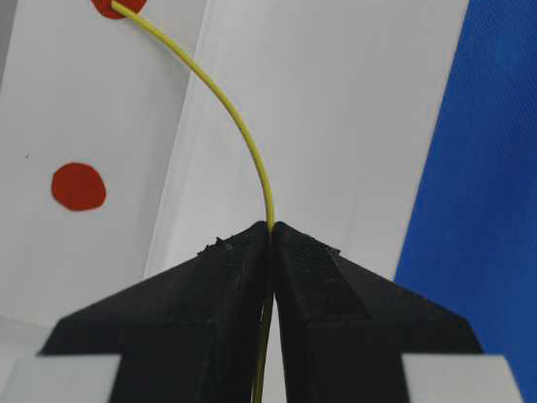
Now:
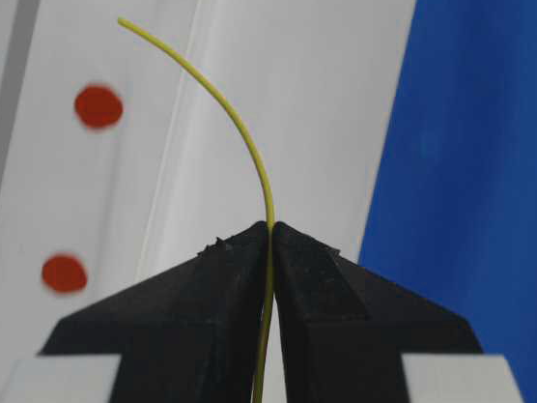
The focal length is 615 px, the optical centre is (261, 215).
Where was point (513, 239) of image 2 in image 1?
out of view
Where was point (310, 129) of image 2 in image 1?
[365, 25]
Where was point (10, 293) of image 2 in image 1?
[14, 206]
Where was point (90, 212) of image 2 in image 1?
[108, 111]
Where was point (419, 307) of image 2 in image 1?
on the gripper
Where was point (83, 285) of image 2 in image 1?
[100, 198]
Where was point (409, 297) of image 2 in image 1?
on the gripper
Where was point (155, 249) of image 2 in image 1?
[182, 162]
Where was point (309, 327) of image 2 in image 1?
on the gripper
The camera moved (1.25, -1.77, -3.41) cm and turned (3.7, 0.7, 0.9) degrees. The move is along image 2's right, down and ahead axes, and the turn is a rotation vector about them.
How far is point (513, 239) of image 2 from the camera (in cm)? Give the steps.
Same point in image 1: out of view, so can't triangulate
Estimated depth ≈ 26.8 cm
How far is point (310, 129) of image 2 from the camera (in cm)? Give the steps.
Same point in image 1: (365, 25)
Lens distortion: small
Corrected for the turn = (365, 25) rotated by (-3.7, -0.7, -0.9) degrees = (353, 67)
Shift in y = 67 - 129 = -62 px
Pixels from centre = 67 - 215 = -148 px
Depth = (focal length * move down - pixels from centre * move ahead) / shift = (615 * (-1.77) - (-148) * (-3.41)) / (-62) = (-1088.55 - 504.68) / (-62) = -1593.23 / (-62) = 25.7 cm
